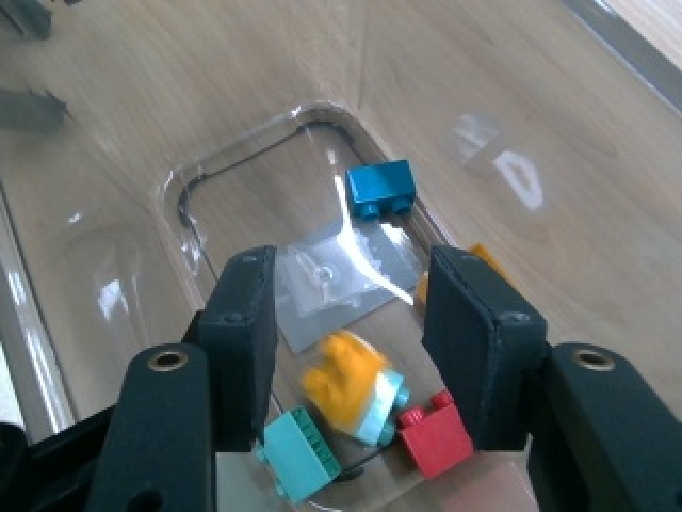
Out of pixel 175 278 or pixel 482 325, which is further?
pixel 175 278

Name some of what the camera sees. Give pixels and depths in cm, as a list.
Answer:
- blurred orange brick (344, 387): 19.0 cm
- red brick (433, 427): 17.4 cm
- blue brick (382, 188): 22.7 cm
- teal brick (301, 453): 18.2 cm

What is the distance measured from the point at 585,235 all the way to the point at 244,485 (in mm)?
202

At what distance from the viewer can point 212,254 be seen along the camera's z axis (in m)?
0.238

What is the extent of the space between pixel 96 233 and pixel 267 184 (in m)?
0.097

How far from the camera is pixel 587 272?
23.2 cm

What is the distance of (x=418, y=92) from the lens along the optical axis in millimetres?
273

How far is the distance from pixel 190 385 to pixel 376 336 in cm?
16.3

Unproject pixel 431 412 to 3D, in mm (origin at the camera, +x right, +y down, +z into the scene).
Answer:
(34, 60, 179)

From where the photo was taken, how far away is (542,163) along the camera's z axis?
25.4 cm

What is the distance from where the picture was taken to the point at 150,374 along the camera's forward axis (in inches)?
2.53

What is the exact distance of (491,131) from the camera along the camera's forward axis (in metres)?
0.262

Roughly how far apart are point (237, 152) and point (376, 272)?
0.105 m

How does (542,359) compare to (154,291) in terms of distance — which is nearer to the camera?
(542,359)

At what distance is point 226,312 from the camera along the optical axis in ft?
0.245

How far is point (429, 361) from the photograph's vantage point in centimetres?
21.7

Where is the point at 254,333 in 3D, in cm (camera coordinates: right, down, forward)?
(-1.4, 1.2, 7.3)

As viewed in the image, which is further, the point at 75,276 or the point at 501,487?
the point at 75,276
